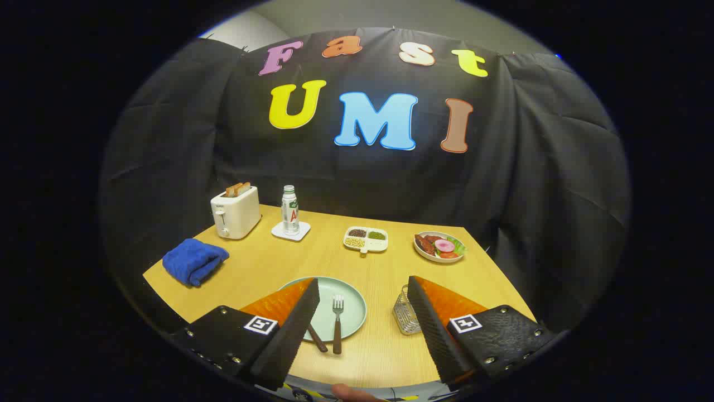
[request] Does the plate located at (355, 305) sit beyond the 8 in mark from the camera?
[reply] Yes
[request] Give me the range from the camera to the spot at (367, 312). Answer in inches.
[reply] 13.6 in
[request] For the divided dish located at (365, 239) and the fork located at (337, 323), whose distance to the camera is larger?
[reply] The divided dish
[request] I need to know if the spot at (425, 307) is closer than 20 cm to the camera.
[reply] Yes
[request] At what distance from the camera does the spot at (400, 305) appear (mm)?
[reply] 312 mm
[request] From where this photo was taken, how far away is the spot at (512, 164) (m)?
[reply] 0.669 m
